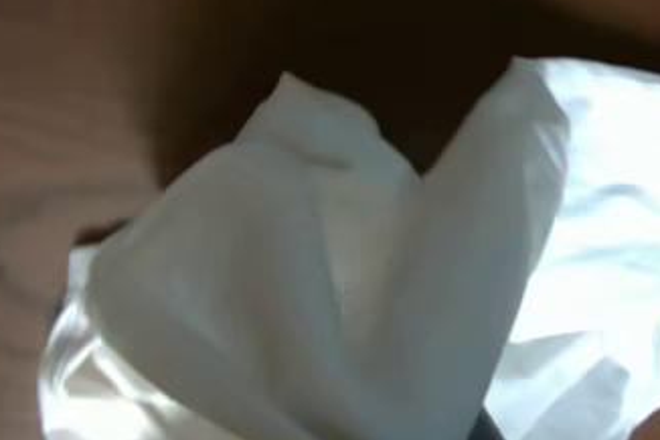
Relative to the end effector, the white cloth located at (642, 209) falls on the right.
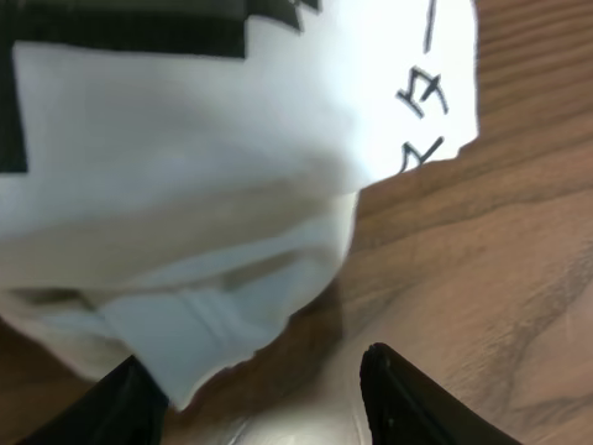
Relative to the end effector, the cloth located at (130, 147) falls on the left.
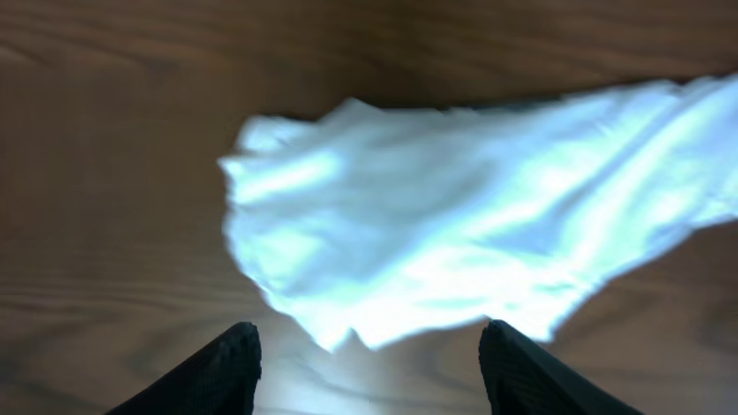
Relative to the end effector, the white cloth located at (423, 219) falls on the right.
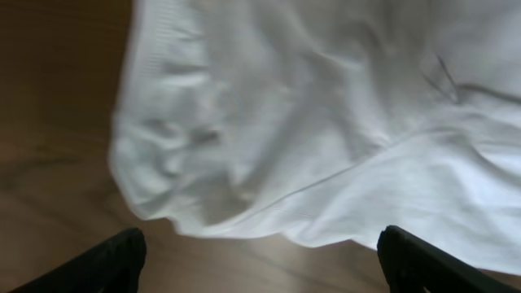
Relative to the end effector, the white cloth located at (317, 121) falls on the right.
